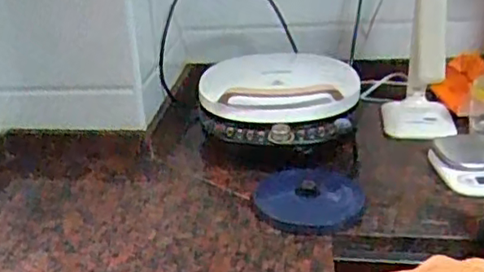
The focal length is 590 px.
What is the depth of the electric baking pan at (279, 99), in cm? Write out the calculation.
Endpoints: (198, 99), (360, 99)
True span ≈ 28.6 cm
Span in pixels = 360 − 198 = 162 px
Distance from the camera = focal length × true span ÷ span in pixels = 590 × 28.6 ÷ 162 = 104.2 cm
